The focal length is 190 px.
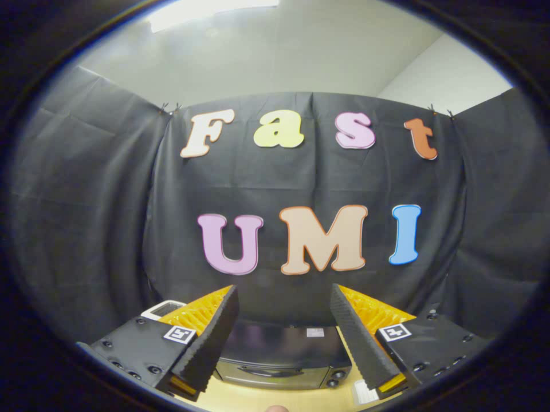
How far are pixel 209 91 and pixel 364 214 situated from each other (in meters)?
1.689

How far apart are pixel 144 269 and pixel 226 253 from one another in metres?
0.515

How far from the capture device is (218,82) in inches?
52.01

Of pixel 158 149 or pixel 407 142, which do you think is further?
pixel 158 149

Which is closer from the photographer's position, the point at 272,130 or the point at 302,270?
the point at 302,270

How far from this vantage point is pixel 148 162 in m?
0.850

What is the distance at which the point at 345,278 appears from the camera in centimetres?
69.2

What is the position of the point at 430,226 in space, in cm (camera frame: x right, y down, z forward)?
(75.2, 10.8, 67.8)

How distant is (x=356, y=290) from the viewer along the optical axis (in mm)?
681

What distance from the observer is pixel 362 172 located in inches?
29.41

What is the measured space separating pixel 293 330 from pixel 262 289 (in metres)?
0.275

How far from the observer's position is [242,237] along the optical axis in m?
0.755

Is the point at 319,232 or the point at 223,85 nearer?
the point at 319,232

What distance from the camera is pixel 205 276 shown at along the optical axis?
75.2 cm

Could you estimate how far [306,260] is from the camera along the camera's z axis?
72.1 centimetres

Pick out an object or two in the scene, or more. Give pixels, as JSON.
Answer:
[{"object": "black cloth wall", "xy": [89, 229]}, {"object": "pale ceiling", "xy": [272, 51]}]

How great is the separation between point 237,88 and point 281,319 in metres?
1.879

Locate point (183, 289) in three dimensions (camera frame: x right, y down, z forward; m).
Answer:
(-0.454, 0.458, 0.750)
